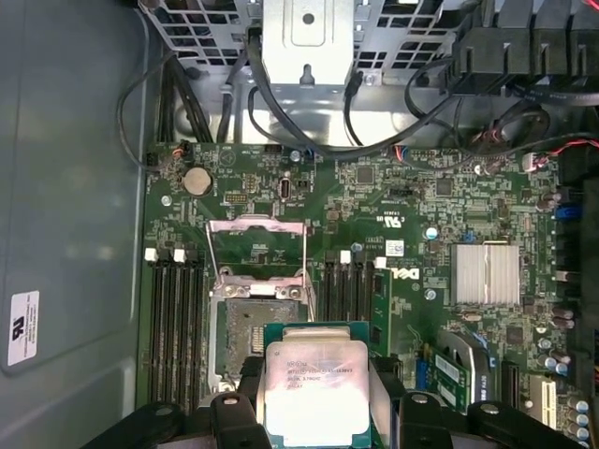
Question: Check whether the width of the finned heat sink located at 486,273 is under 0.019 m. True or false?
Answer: False.

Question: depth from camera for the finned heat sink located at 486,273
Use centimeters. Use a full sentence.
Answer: From where the picture was taken, the finned heat sink located at 486,273 is about 25.5 cm away.

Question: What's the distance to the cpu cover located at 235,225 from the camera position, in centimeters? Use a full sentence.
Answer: In camera coordinates, the cpu cover located at 235,225 has a depth of 22.2 cm.

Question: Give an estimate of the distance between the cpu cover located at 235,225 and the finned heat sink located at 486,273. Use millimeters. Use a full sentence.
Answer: The distance separating the cpu cover located at 235,225 and the finned heat sink located at 486,273 is roughly 174 mm.

